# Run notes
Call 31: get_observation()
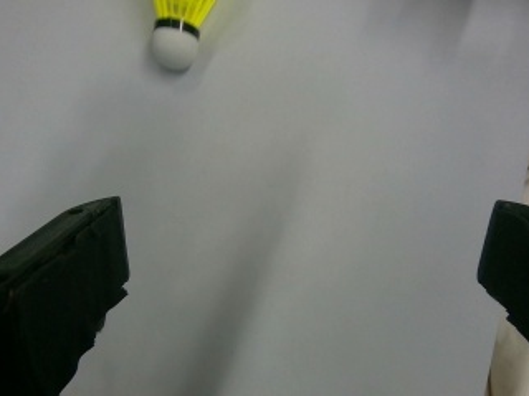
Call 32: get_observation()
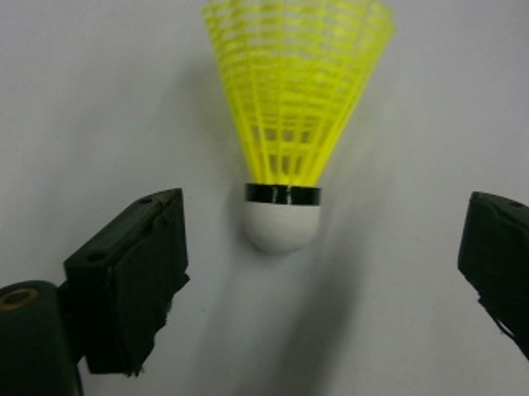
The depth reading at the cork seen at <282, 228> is 11.4 cm.
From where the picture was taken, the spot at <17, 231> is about 13.4 cm away.
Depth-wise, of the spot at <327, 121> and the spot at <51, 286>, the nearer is the spot at <51, 286>.
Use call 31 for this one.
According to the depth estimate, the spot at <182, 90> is 22.1 cm from the camera.
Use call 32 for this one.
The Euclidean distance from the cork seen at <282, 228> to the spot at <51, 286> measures 6.5 cm.
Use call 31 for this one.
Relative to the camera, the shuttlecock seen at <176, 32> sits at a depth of 20.1 cm.
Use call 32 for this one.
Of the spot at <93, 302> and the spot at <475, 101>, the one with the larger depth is the spot at <475, 101>.
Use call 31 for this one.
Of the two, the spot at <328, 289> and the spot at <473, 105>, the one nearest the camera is the spot at <328, 289>.
